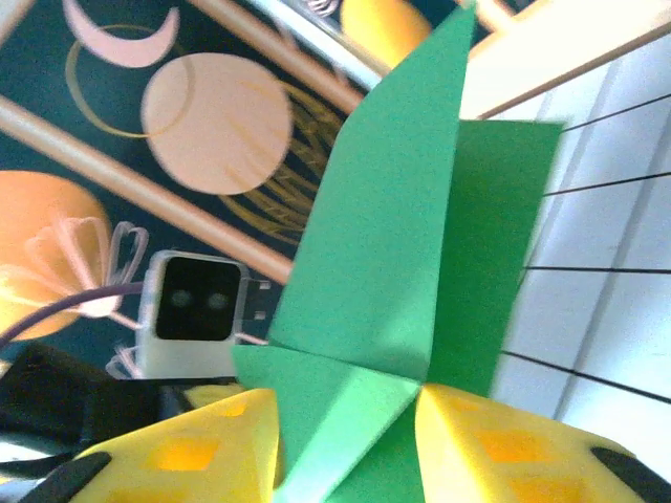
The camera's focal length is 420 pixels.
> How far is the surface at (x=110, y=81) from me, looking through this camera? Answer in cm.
68.2cm
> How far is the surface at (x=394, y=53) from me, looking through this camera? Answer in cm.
75.4cm
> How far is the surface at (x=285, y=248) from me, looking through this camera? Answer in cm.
76.2cm
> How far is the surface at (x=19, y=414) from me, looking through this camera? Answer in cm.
20.3cm
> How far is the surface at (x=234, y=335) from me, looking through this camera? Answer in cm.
21.6cm
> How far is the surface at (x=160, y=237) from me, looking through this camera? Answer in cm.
69.8cm
